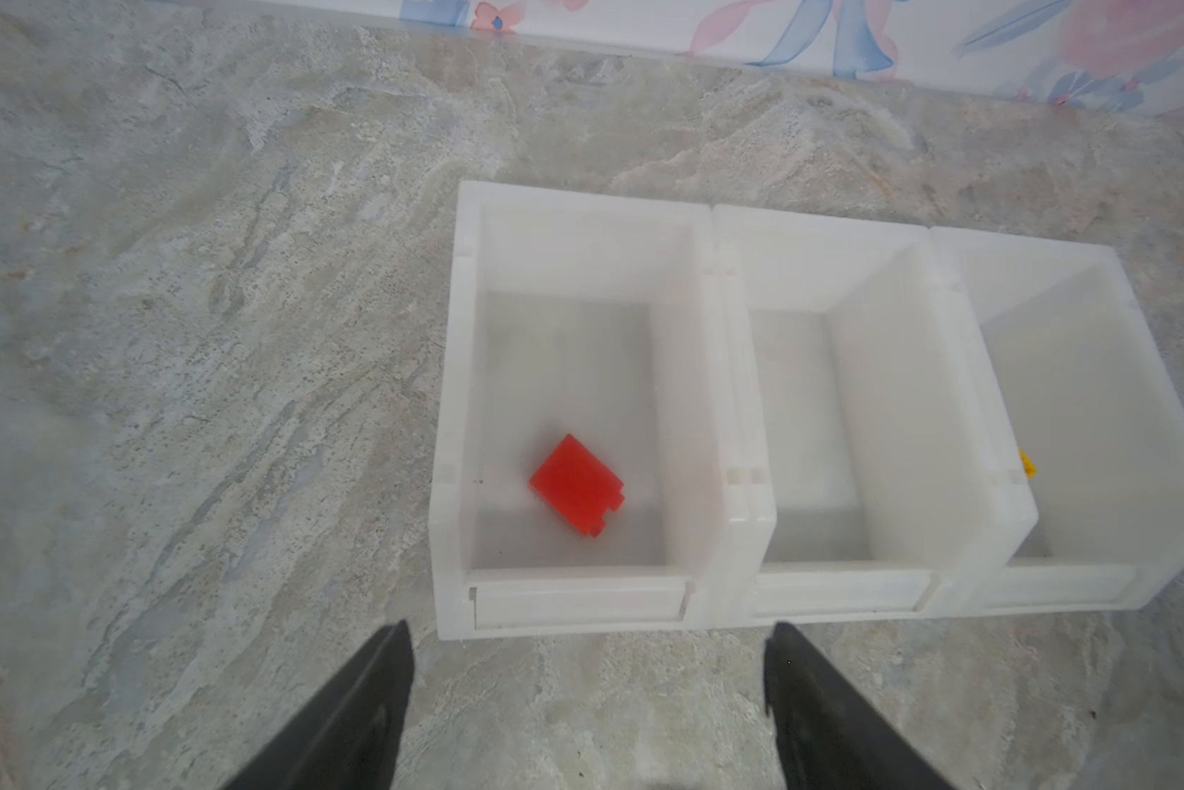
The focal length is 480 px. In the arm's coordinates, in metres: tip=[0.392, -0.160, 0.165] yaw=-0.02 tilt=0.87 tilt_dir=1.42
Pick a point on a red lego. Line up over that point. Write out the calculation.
Red lego: at (577, 485)
Going straight down, the gripper lands at: (542, 620)
Offset right in the picture ≈ 0.017 m
Offset up in the picture ≈ 0.055 m
Picture right, in the arm's axes = (cos(yaw), sin(yaw)) = (cos(-0.02), sin(-0.02)) = (1.000, -0.020)
Picture up, in the arm's axes = (-sin(yaw), cos(yaw)) = (0.020, 1.000)
Move = offset right × picture right + offset up × picture up = 0.017 × (1.000, -0.020) + 0.055 × (0.020, 1.000) = (0.018, 0.055) m
Target = tip + move = (0.392, -0.160) + (0.018, 0.055) = (0.410, -0.105) m
Length of the move = √(0.018² + 0.055²) = 0.058 m
Lined up before the move (within 0.02 m)? 0.058 ≥ 0.02, so no
